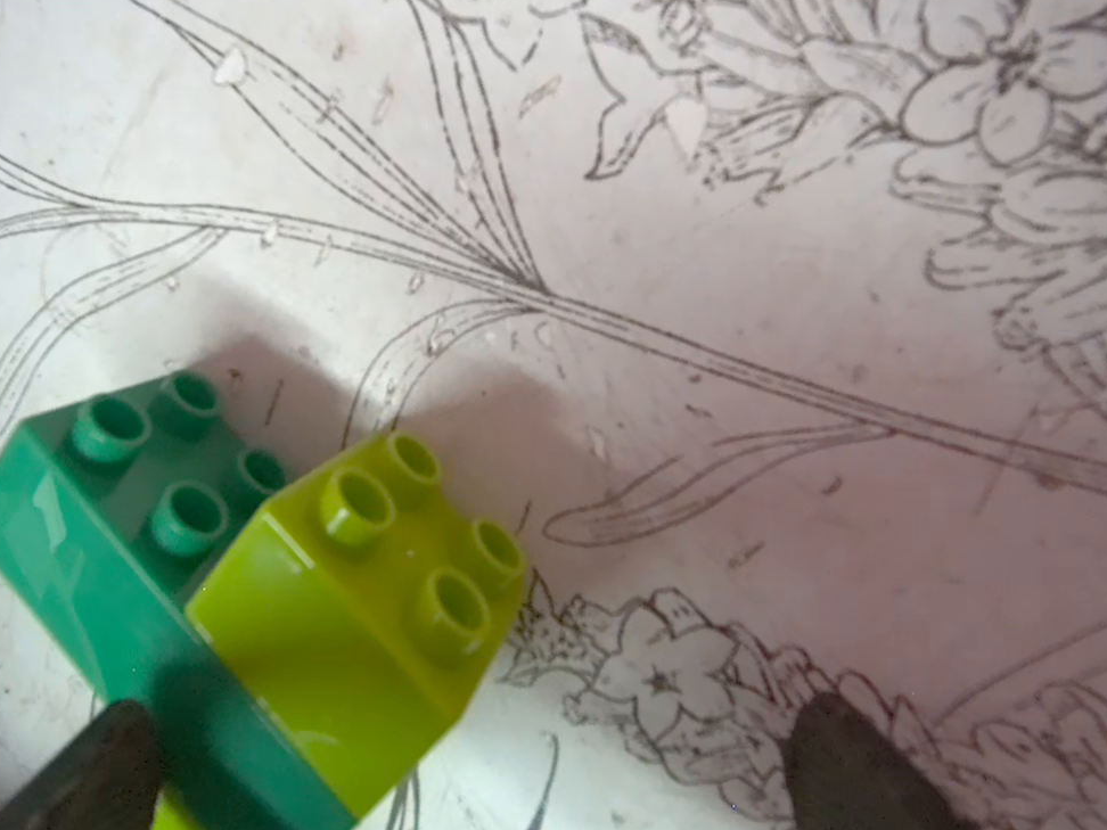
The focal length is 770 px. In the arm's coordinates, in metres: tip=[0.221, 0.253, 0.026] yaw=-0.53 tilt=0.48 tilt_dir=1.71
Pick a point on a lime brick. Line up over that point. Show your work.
Lime brick: pixel (380, 618)
Going straight down, the gripper lands at: (522, 657)
Gap right in the picture ≈ -0.009 m
Gap up in the picture ≈ 0.018 m
Picture right, in the arm's axes = (cos(yaw), sin(yaw)) = (cos(-0.53), sin(-0.53)) = (0.863, -0.506)
Picture up, in the arm's axes = (-sin(yaw), cos(yaw)) = (0.506, 0.863)
Move = gap right × picture right + gap up × picture up = -0.009 × (0.863, -0.506) + 0.018 × (0.506, 0.863) = (0.001, 0.020) m
Target = tip + move = (0.221, 0.253) + (0.001, 0.020) = (0.222, 0.273) m
Length of the move = √(0.001² + 0.020²) = 0.02002 m
Lined up to begin with (within 0.02 m)? 0.02002 ≥ 0.02, so no
